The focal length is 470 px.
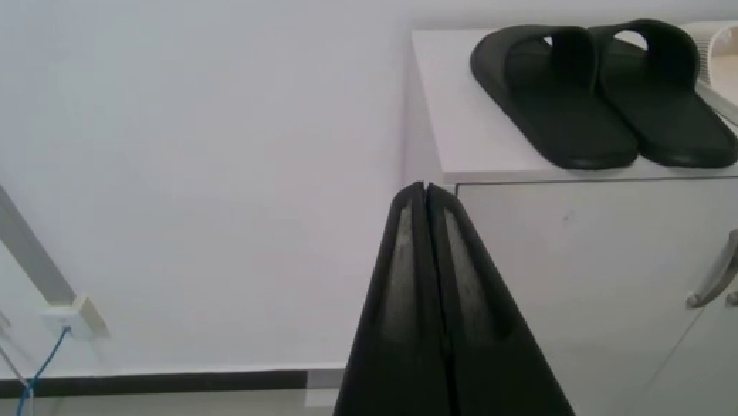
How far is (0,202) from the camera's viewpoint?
0.688 meters

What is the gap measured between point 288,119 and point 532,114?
0.365 metres

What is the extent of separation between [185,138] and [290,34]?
0.209m

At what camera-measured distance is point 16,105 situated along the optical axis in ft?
1.990

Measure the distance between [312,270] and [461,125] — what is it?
50.2 cm

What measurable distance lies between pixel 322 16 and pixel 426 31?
0.408 ft

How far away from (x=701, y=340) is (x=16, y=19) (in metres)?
0.851

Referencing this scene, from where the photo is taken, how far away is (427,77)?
44.5 cm

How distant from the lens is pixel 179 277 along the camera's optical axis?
80.7 cm

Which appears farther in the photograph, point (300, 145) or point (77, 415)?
point (77, 415)

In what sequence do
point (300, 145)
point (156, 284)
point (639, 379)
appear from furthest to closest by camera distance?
point (156, 284) → point (300, 145) → point (639, 379)

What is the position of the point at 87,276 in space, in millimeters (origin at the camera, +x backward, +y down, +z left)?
(-796, 116, 480)

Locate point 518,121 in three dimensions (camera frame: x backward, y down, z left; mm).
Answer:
(-364, -69, -118)

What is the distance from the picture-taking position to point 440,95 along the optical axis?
1.358ft

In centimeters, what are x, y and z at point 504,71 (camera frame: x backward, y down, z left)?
(-38.9, -11.5, -11.4)

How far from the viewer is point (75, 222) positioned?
724 millimetres

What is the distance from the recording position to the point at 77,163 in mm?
661

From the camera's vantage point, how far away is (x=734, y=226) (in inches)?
14.76

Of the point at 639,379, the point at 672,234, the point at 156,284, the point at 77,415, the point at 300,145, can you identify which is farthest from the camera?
the point at 77,415

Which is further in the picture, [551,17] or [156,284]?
[156,284]

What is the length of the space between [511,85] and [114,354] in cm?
92.7

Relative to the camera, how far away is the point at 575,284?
409 millimetres

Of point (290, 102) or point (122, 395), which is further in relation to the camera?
point (122, 395)
